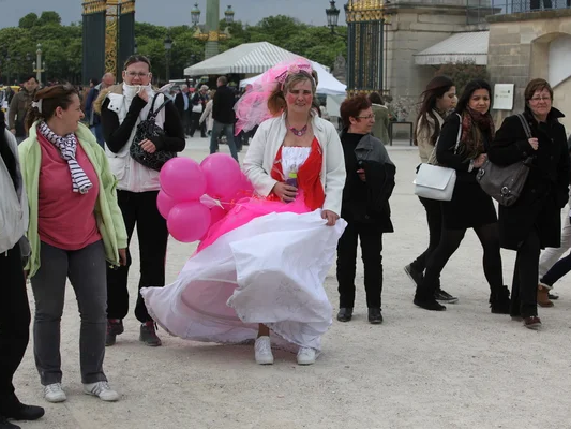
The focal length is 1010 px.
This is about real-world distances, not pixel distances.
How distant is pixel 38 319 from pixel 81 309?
22 centimetres

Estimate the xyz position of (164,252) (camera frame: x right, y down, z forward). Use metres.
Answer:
(-0.75, 0.24, 6.24)

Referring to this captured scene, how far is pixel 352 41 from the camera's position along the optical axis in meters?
24.9

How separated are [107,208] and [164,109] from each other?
132cm

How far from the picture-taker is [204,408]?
4939 millimetres

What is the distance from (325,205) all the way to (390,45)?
71.7ft

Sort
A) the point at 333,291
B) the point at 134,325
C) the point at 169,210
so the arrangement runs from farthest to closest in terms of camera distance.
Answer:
the point at 333,291, the point at 134,325, the point at 169,210

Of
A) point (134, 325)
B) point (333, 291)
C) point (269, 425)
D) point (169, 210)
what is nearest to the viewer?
point (269, 425)

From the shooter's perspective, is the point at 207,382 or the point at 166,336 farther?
the point at 166,336

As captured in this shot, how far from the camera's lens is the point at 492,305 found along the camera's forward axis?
24.3 ft

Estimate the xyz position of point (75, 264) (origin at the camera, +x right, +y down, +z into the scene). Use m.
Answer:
(-1.03, 0.24, 4.95)

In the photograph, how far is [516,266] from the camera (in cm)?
702

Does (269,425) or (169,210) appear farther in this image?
(169,210)

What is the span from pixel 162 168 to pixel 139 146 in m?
0.31

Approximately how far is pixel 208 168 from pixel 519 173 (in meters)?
2.21

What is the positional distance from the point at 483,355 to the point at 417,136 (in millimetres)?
2393

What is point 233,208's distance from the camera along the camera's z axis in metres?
5.84

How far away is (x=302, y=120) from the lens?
604 centimetres

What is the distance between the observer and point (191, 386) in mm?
5315

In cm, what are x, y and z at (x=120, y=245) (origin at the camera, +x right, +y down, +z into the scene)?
(-84, 16, 514)

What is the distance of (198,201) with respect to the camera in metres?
5.76

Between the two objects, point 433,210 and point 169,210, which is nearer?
point 169,210

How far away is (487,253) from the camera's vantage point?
7.40 metres
